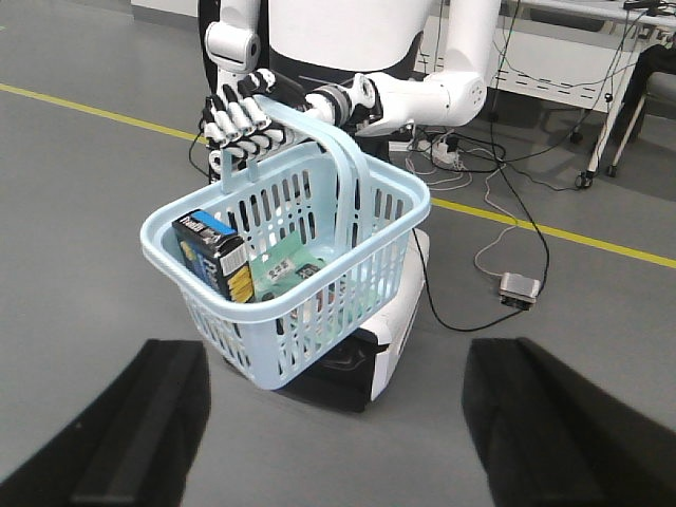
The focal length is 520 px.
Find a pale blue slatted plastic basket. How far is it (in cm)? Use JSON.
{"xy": [301, 198], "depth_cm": 74.5}
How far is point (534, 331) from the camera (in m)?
1.636
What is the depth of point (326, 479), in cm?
118.4
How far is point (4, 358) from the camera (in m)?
1.358
